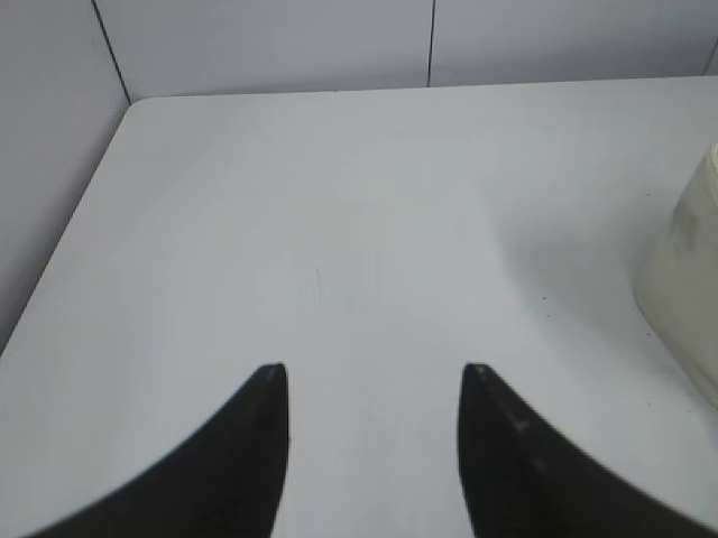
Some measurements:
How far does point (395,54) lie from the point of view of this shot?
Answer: About 69.9 centimeters.
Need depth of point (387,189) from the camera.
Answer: Approximately 56.6 centimeters.
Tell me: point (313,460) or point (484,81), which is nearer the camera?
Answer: Point (313,460) is in front.
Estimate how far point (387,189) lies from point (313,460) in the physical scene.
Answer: Around 28.9 centimeters, point to point.
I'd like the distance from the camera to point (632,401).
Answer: I'd estimate 39.2 centimeters.
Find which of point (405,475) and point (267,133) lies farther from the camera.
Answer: Farther: point (267,133)
